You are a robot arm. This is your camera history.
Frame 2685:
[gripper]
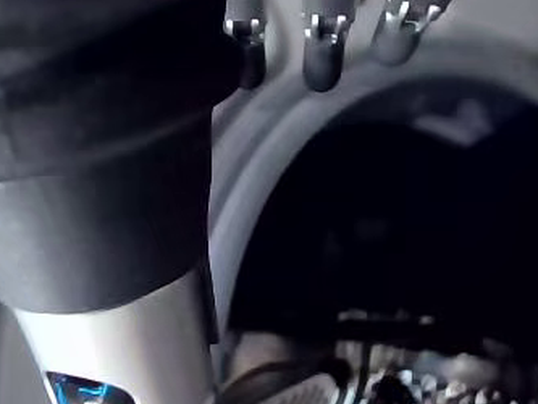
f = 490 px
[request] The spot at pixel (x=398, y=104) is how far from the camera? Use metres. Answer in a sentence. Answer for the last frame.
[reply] The spot at pixel (x=398, y=104) has a depth from the camera of 0.276 m.
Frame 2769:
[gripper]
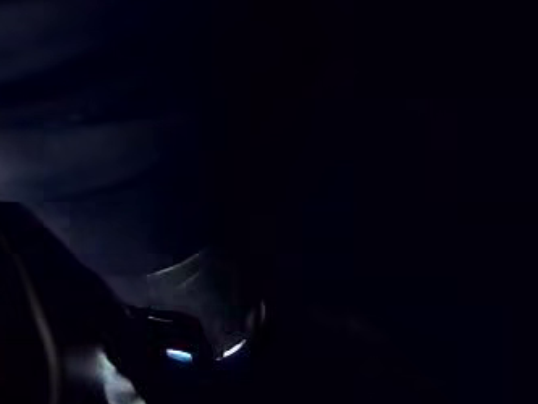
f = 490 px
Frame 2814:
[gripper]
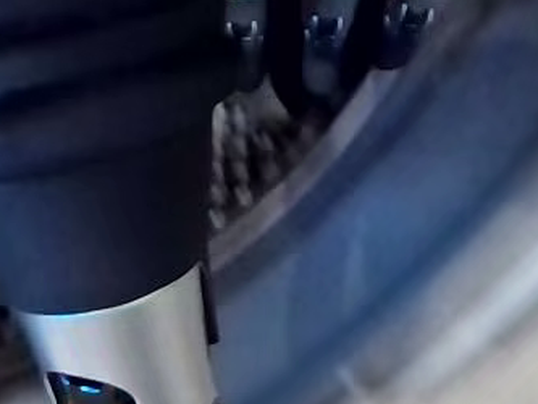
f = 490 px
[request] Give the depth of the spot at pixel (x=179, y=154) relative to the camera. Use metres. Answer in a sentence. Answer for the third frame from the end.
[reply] The z-distance from the camera to the spot at pixel (x=179, y=154) is 0.061 m.
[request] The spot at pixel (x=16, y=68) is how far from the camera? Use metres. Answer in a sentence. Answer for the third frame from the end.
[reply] The camera's distance to the spot at pixel (x=16, y=68) comes out to 0.047 m.
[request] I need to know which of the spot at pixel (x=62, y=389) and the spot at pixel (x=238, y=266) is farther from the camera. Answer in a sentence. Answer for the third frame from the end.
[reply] Of the pair the spot at pixel (x=62, y=389) and the spot at pixel (x=238, y=266), the one farther out is the spot at pixel (x=238, y=266).
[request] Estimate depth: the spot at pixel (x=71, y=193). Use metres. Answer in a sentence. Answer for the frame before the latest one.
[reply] The camera depth at the spot at pixel (x=71, y=193) is 0.067 m.
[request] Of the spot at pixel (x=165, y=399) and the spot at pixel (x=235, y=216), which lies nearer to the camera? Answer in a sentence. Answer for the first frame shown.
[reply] Of the spot at pixel (x=235, y=216) and the spot at pixel (x=165, y=399), the one nearer the lens is the spot at pixel (x=165, y=399).
